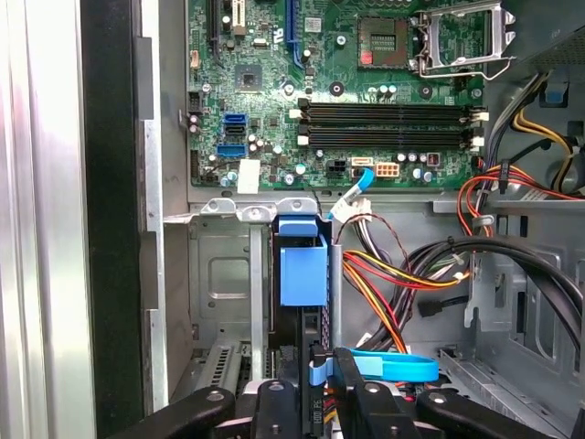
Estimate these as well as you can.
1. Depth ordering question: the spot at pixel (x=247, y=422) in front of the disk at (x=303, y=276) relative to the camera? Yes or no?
Yes.
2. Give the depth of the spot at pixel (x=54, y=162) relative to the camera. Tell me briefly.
The spot at pixel (x=54, y=162) is at a depth of 12.1 inches.
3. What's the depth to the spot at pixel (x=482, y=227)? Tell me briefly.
The depth of the spot at pixel (x=482, y=227) is 11.3 inches.
